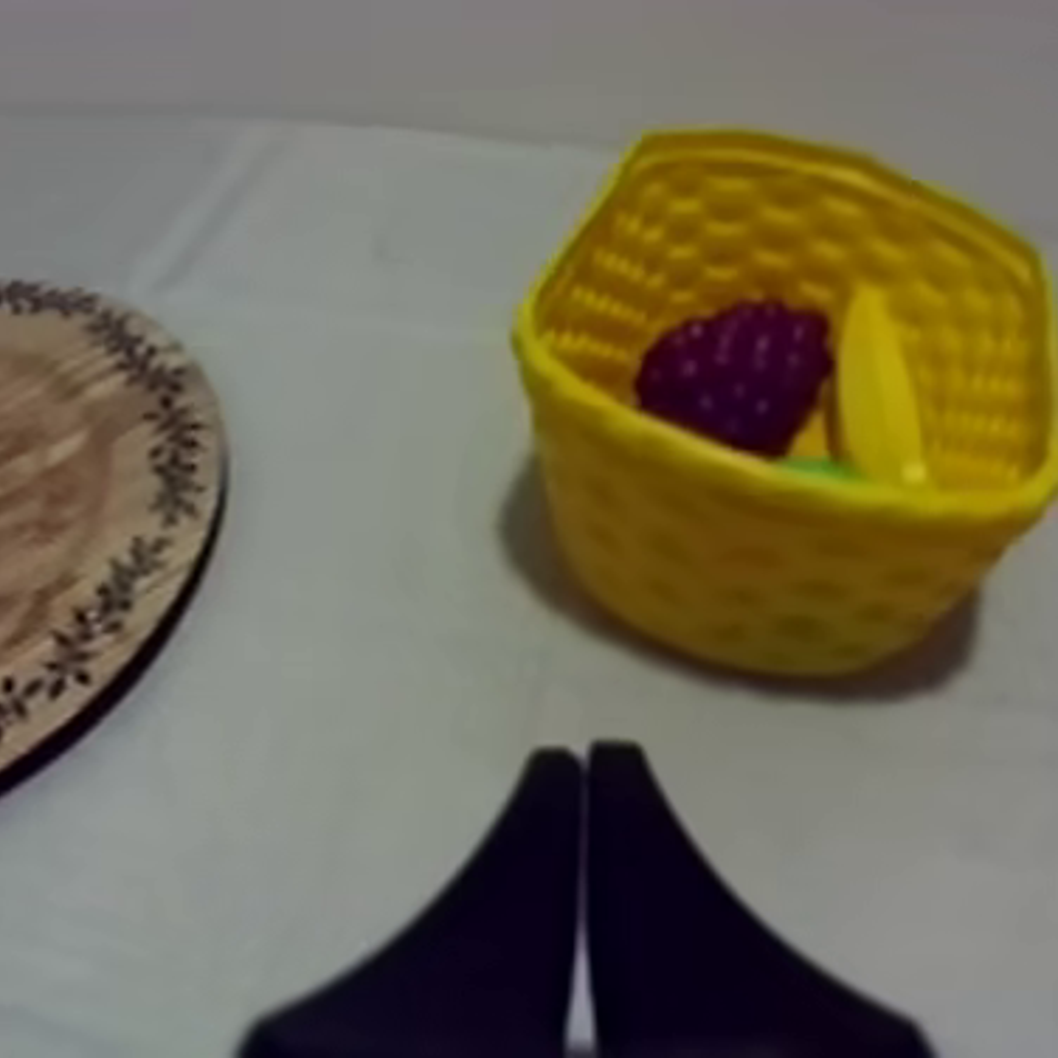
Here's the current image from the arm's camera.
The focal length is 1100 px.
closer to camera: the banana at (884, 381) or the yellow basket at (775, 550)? The yellow basket
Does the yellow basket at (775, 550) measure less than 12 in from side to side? Yes
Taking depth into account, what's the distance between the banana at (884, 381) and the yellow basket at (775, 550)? 160 mm
